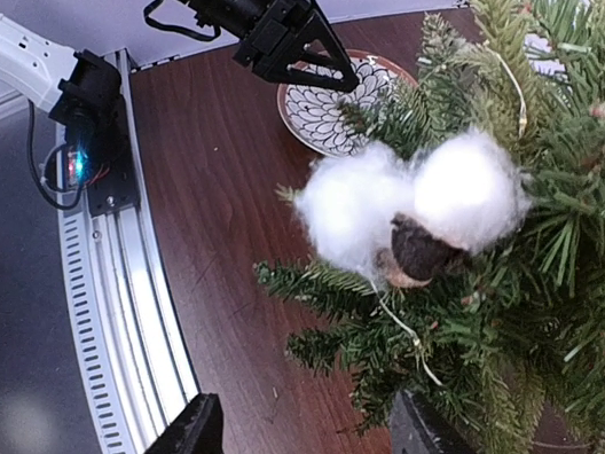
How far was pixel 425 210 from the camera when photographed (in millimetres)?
91

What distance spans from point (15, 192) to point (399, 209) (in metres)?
0.566

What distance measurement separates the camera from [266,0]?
26.0 centimetres

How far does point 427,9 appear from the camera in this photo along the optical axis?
0.667m

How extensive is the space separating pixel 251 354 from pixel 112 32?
1.777 feet

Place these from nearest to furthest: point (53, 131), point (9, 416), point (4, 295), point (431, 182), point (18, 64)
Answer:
1. point (431, 182)
2. point (18, 64)
3. point (9, 416)
4. point (4, 295)
5. point (53, 131)

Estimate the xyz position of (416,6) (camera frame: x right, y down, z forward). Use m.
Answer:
(0.242, -0.461, 0.702)

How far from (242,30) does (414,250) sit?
0.829ft

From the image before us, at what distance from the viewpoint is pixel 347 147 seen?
1.614ft

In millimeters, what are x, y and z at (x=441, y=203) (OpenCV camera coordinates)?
(33, -5, 88)

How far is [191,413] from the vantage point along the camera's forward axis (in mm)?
82

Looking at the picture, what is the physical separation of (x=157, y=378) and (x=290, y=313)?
0.162m

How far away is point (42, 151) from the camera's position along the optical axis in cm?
48.3

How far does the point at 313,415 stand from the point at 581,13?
0.391m

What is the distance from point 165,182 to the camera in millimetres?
472

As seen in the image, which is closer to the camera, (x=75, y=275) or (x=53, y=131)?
(x=75, y=275)

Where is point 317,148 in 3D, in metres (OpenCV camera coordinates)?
(0.019, -0.097, 0.477)

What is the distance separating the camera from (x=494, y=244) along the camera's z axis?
94mm

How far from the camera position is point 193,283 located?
0.421 m

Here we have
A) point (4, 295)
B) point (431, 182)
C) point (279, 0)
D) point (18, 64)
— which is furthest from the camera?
point (4, 295)

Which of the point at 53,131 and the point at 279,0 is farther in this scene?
the point at 53,131

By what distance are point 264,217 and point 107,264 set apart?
19.9 centimetres

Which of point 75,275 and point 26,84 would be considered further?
point 75,275
